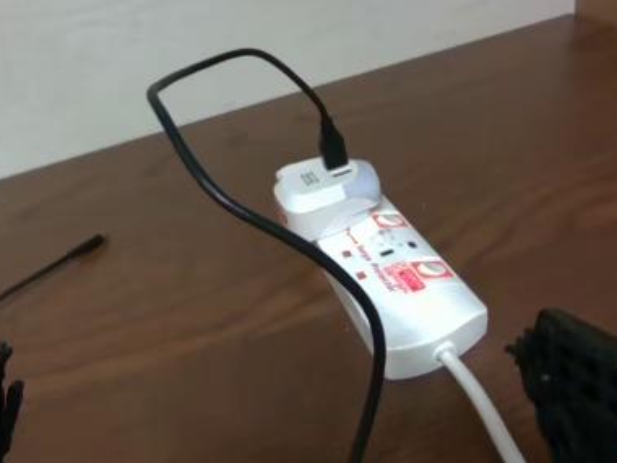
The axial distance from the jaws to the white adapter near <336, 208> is 235 millimeters.
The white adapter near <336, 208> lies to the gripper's right.
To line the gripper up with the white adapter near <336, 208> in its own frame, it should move 59 millimeters to the right and 88 millimeters down.
